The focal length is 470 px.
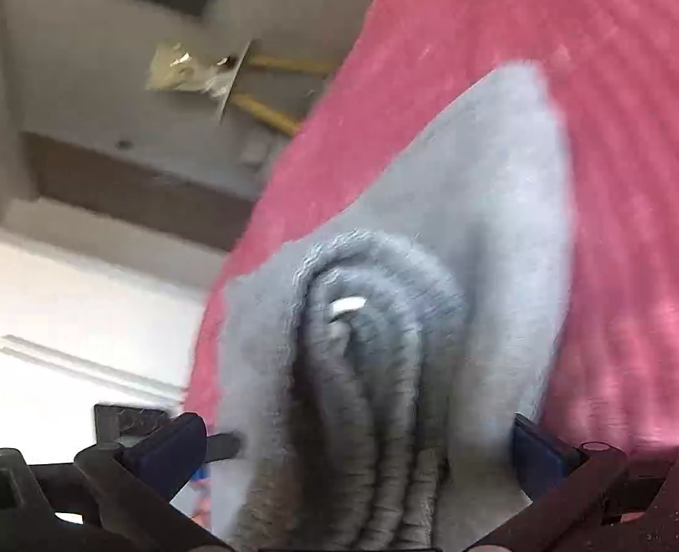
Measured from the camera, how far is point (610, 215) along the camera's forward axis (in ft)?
0.429

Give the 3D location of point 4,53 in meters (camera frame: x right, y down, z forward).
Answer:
(-2.105, -1.461, 2.241)

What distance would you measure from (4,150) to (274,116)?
91.24 inches

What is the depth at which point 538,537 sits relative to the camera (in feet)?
0.193

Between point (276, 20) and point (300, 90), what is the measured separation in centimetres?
43.5

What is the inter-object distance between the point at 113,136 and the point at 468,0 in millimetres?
3192

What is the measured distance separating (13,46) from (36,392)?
211.5cm

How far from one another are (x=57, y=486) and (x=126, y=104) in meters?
3.092

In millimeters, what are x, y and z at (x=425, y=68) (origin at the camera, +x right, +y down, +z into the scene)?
(64, -158, 336)

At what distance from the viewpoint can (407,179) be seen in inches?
8.51

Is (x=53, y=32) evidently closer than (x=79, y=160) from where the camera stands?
Yes

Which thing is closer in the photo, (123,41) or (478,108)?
(478,108)

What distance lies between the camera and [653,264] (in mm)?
111

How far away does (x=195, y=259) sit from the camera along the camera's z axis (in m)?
3.811

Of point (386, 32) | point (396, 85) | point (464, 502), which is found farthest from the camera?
point (386, 32)

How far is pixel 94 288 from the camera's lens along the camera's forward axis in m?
2.029

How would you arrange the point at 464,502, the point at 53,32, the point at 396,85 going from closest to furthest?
1. the point at 464,502
2. the point at 396,85
3. the point at 53,32

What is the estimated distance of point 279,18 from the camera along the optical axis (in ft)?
6.754

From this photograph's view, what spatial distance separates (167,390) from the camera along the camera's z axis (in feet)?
6.558

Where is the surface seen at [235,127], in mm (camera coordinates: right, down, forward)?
(-627, -906, 2759)

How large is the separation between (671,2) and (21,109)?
3640 mm

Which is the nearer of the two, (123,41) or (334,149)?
(334,149)

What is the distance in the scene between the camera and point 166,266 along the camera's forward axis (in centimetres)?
368.5
